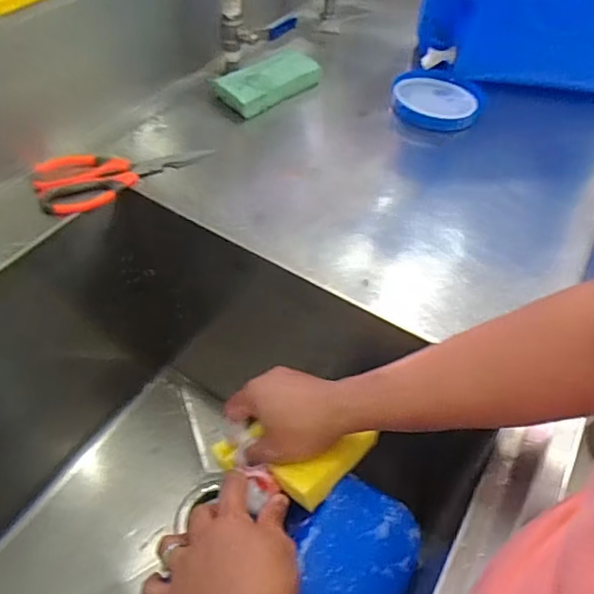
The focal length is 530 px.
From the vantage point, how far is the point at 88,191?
22.29 inches

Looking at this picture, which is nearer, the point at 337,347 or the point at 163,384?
the point at 337,347

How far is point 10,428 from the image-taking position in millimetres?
929

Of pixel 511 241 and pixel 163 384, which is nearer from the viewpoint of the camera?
pixel 511 241

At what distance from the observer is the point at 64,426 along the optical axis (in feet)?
3.20

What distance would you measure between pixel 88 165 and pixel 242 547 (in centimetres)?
44.5

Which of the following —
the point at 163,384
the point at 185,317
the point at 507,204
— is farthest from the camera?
the point at 163,384

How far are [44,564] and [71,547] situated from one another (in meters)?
0.04

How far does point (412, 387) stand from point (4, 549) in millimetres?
631

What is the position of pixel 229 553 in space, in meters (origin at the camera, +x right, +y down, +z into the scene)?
(-0.045, 0.172, 0.353)

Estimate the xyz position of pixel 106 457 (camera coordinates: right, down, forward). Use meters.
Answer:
(-0.279, 0.235, 0.772)

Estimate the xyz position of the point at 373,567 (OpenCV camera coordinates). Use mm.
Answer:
(59, 208, 405)

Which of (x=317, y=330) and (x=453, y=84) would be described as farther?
(x=453, y=84)

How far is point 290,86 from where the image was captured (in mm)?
711

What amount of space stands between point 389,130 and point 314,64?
14.5 centimetres

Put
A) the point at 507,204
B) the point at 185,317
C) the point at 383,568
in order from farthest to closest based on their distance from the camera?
the point at 185,317 → the point at 507,204 → the point at 383,568

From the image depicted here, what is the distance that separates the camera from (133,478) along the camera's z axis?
783mm

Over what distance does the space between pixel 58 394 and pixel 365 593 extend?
2.466 ft

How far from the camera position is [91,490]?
758 millimetres

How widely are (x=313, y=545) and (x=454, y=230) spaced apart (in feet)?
1.16

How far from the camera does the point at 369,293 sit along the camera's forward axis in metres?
0.50

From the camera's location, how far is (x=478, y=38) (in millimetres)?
725

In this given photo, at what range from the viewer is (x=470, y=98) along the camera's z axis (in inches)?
28.68
